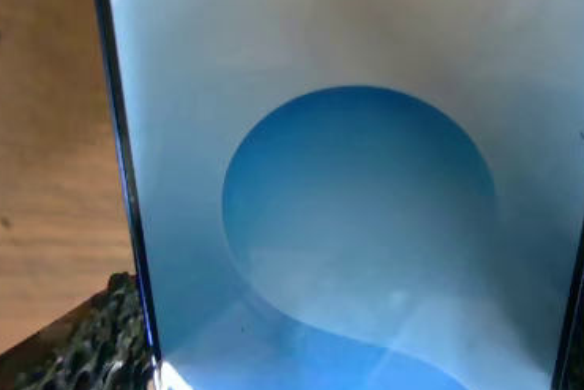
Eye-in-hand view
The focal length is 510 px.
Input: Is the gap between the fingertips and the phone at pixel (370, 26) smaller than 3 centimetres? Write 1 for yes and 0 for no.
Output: 0
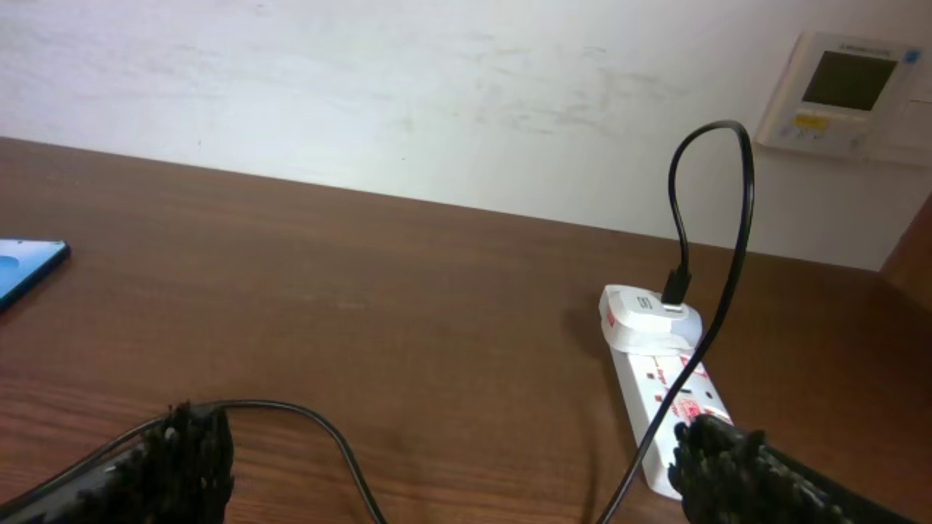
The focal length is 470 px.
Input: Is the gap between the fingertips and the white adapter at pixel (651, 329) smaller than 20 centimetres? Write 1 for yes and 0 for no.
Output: 0
